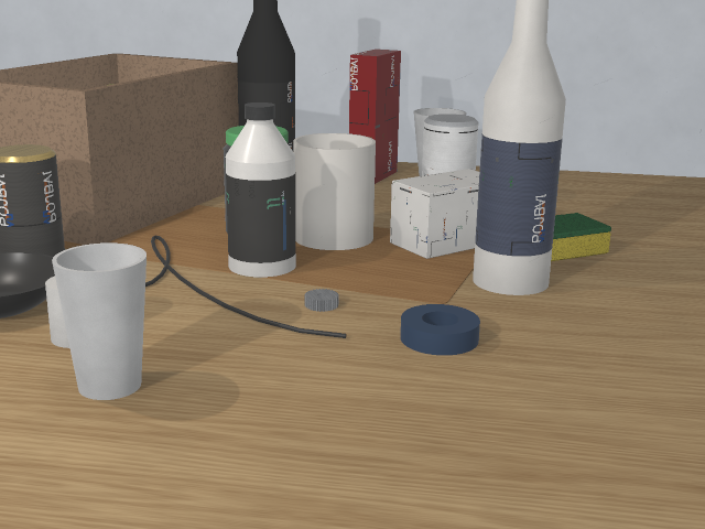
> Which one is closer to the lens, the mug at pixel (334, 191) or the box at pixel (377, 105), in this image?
Between the mug at pixel (334, 191) and the box at pixel (377, 105), the one more in the foreground is the mug.
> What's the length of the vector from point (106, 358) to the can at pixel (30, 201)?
The distance of point (106, 358) from the can at pixel (30, 201) is about 11.8 inches.
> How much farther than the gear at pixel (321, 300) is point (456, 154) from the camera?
The offset in depth of point (456, 154) relative to the gear at pixel (321, 300) is 10.2 inches.
